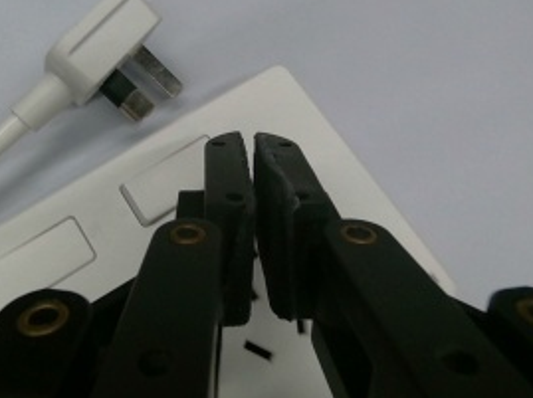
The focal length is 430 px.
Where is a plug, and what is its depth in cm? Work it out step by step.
Pixel: (100, 52)
Opposite edges: (62, 38), (139, 120)
Span in the image = √((139 − 62)² + (120 − 38)²) = 112 px
Real span ≈ 3.4 cm
Depth = focal length × real span / span in the image = 430 × 3.4 / 112 = 13.1 cm
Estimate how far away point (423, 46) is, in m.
0.168
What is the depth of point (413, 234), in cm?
12.0
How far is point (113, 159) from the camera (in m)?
0.123
